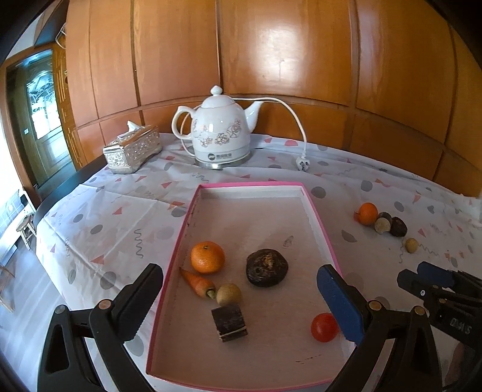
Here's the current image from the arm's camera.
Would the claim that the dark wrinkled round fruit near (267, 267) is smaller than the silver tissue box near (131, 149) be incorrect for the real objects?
no

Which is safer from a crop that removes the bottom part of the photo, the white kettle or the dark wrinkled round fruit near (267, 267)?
the white kettle

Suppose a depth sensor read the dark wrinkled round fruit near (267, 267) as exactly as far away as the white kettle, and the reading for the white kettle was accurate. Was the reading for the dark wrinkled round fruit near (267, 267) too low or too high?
too high

